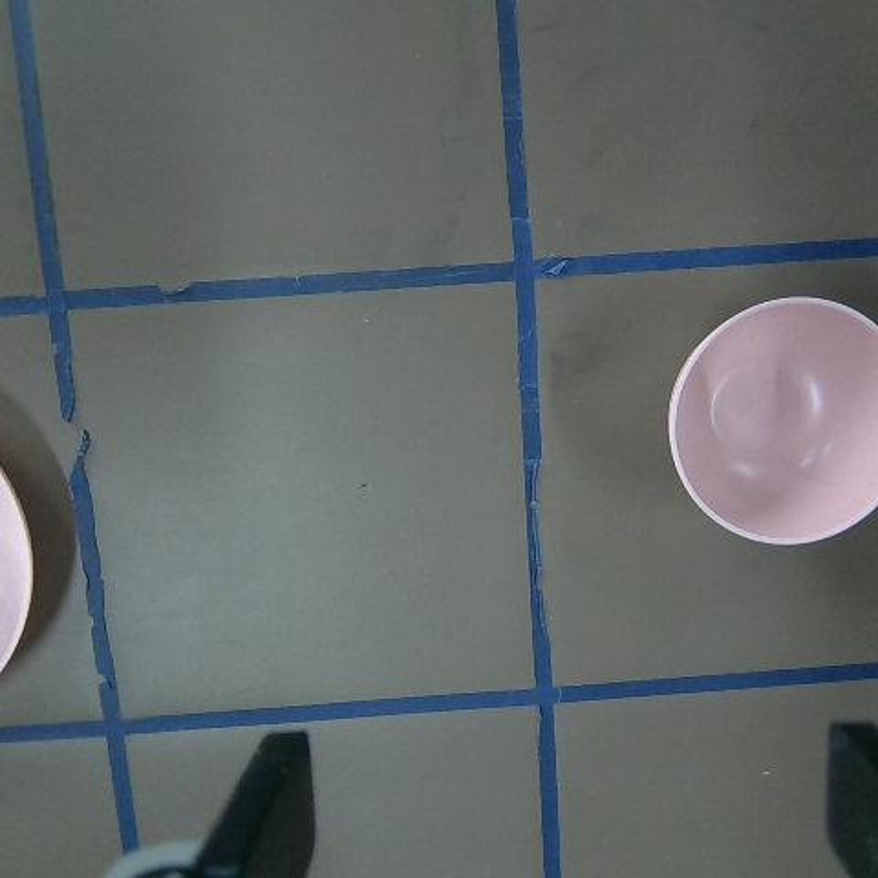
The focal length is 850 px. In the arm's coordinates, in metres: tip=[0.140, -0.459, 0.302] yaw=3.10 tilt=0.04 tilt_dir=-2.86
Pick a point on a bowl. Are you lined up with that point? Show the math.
Bowl: pixel (792, 410)
Going straight down, the gripper lands at: (507, 497)
Offset right in the image ~ 0.152 m
Offset up in the image ~ 0.044 m
Image right, in the arm's axes = (cos(yaw), sin(yaw)) = (cos(3.10), sin(3.10)) = (-0.999, 0.042)
Image up, in the arm's axes = (-sin(yaw), cos(yaw)) = (-0.042, -0.999)
Move = offset right * image right + offset up * image up = 0.152 * (-0.999, 0.042) + 0.044 * (-0.042, -0.999) = (-0.154, -0.038) m
New position = tip + move = (0.140, -0.459) + (-0.154, -0.038) = (-0.014, -0.497) m
Distance to move = sqrt((-0.154)**2 + (-0.038)**2) = 0.159 m
Lined up (within 0.02 m)? 0.159 >= 0.02, so no
